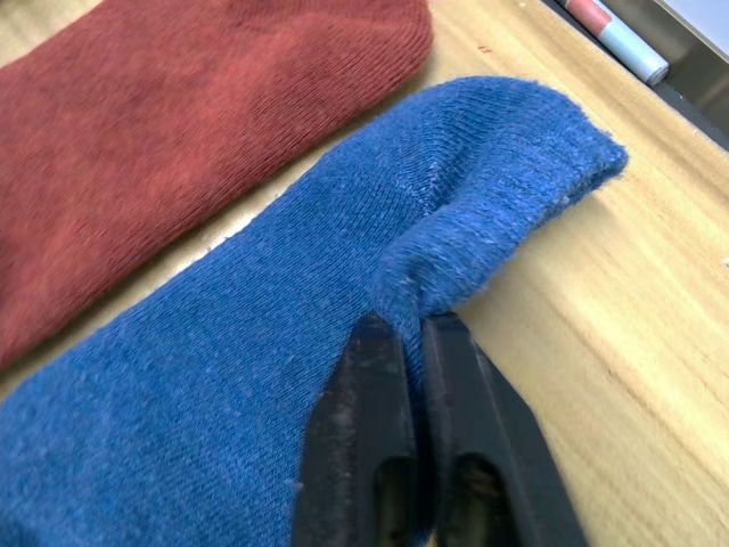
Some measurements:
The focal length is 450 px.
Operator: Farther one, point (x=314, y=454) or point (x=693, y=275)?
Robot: Point (x=693, y=275)
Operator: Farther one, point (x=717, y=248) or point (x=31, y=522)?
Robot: Point (x=717, y=248)
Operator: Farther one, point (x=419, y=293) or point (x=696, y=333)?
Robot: Point (x=696, y=333)
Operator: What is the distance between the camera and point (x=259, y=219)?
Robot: 10.8 cm
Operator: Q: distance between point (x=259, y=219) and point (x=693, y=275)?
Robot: 11.0 cm
